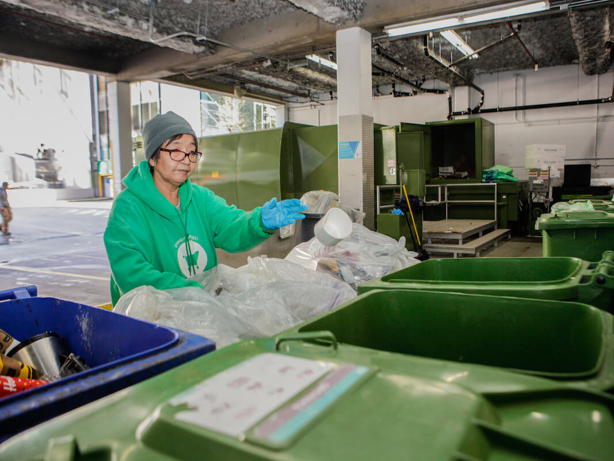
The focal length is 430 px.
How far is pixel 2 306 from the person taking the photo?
1238mm

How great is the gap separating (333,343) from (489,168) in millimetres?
8741

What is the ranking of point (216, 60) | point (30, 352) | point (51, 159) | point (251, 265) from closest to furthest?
point (30, 352), point (251, 265), point (216, 60), point (51, 159)

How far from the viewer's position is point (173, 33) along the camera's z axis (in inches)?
261

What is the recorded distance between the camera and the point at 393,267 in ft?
7.24

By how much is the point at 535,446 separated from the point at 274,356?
0.38 m

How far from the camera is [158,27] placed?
6305 millimetres

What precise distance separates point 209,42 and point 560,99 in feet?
25.9

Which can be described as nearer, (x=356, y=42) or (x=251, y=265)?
(x=251, y=265)

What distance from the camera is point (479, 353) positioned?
3.62 ft

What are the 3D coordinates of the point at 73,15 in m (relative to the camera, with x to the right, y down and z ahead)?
(-2.93, -2.70, 5.51)

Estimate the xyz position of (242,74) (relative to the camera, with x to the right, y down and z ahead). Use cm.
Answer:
(-149, -362, 1009)

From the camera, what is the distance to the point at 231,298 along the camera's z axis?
1334mm

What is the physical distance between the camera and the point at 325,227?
2018mm

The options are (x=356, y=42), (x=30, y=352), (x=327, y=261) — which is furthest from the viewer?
(x=356, y=42)

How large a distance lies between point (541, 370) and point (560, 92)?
10744 mm

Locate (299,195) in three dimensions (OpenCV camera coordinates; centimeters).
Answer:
(-11, -54, 665)

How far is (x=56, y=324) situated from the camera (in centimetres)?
126

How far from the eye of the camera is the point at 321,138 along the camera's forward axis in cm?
654

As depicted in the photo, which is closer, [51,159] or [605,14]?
[605,14]

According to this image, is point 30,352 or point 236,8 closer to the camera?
point 30,352

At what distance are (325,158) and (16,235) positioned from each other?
7.66m

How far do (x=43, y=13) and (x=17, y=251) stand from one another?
4.02 metres
